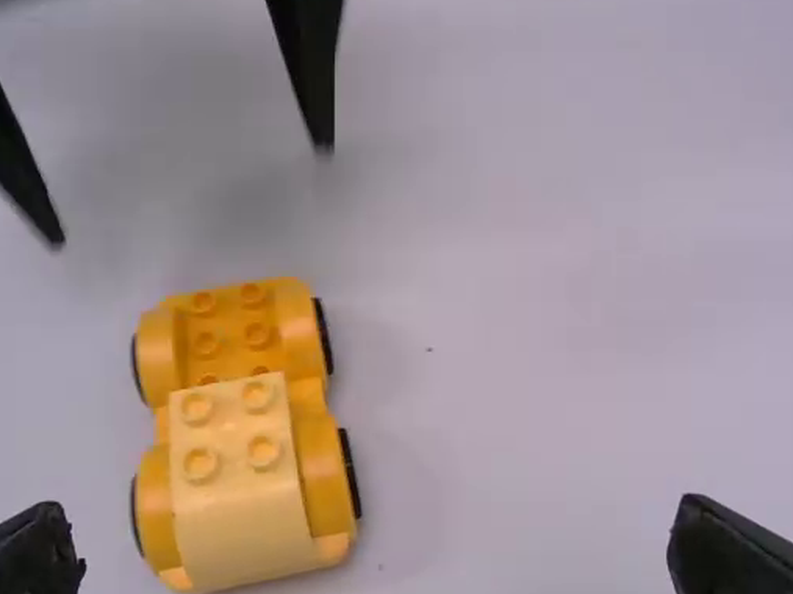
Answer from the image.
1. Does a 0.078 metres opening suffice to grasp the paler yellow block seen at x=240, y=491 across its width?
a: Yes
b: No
a: Yes
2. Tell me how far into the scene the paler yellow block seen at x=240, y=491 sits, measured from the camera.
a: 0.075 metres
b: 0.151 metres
b: 0.151 metres
